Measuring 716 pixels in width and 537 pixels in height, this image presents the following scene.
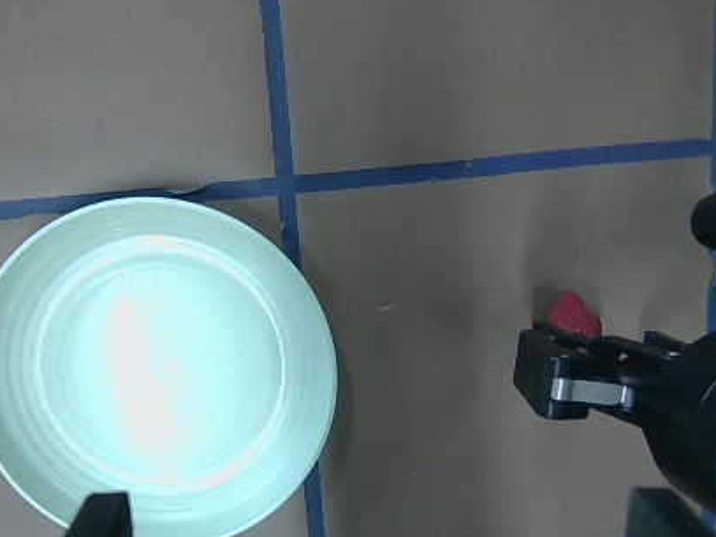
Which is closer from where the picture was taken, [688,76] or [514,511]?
[688,76]

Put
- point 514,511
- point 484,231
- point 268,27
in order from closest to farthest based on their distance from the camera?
point 268,27 → point 484,231 → point 514,511

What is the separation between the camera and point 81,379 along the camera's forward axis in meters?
0.452

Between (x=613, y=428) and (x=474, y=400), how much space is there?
0.281 feet

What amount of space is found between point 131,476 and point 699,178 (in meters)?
0.362

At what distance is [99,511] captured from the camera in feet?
0.425

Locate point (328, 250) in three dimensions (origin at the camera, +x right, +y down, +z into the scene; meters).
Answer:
(-0.017, -0.010, 0.458)

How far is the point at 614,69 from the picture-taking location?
17.88 inches

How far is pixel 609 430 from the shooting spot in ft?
1.608

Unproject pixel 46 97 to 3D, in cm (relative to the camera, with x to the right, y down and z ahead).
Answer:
(-16.4, -9.0, 43.1)

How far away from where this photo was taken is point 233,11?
43.2 centimetres

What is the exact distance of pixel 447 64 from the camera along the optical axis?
0.446 meters

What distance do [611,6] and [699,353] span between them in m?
0.216

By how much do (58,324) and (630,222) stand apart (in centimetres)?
32.2

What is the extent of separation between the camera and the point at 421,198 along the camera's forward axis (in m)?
0.457

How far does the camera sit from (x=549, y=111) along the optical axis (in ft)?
1.492

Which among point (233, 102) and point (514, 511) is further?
point (514, 511)

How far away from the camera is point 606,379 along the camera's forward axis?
13.38 inches

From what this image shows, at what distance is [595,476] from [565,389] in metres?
0.184

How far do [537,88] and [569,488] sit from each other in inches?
9.23

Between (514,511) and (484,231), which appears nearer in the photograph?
(484,231)

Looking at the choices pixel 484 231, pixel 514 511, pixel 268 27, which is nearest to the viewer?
pixel 268 27

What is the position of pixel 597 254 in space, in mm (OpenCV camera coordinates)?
(134, -8, 471)
